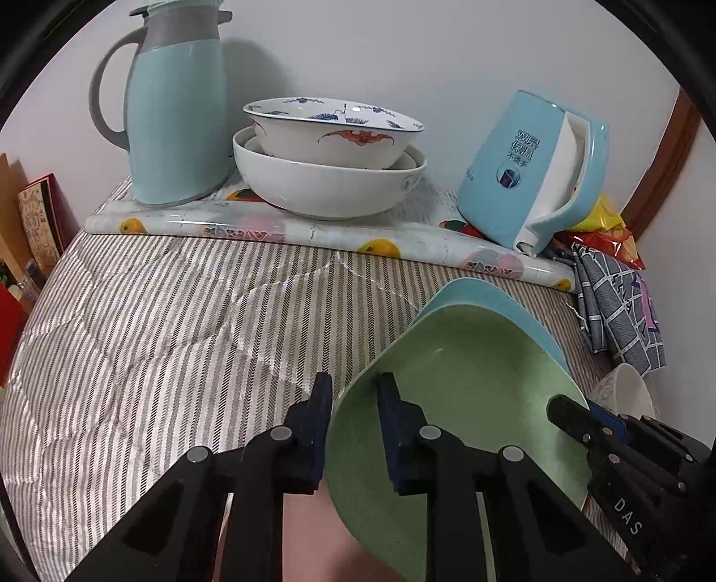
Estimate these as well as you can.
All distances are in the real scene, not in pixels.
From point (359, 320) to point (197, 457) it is 0.15 m.
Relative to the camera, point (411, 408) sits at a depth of 0.09 m.
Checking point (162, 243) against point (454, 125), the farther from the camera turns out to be point (454, 125).
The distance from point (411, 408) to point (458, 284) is 0.14 m.
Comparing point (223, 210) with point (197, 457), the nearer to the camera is point (197, 457).
